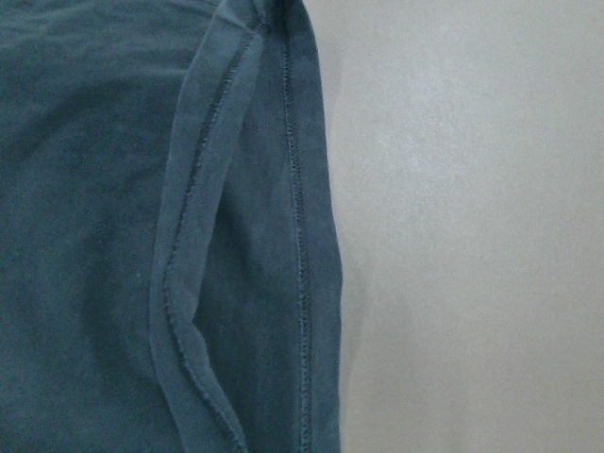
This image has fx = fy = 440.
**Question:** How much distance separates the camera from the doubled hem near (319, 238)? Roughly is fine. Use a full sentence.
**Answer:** The doubled hem near (319, 238) lies at roughly 21cm from the camera.

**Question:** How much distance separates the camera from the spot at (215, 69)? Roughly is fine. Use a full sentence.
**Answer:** The spot at (215, 69) has a depth from the camera of 23cm.

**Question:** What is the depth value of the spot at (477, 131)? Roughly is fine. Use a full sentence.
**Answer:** The distance between the lens and the spot at (477, 131) is 25cm.

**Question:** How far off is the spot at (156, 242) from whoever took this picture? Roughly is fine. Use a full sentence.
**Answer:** The estimated depth of the spot at (156, 242) from the camera is 20cm.

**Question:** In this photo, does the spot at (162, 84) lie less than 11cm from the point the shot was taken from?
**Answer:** Nope

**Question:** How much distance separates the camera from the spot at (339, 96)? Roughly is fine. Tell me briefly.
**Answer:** The spot at (339, 96) lies at roughly 25cm from the camera.

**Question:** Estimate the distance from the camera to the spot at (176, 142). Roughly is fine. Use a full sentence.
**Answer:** Looking through the camera, the spot at (176, 142) is about 21cm away.

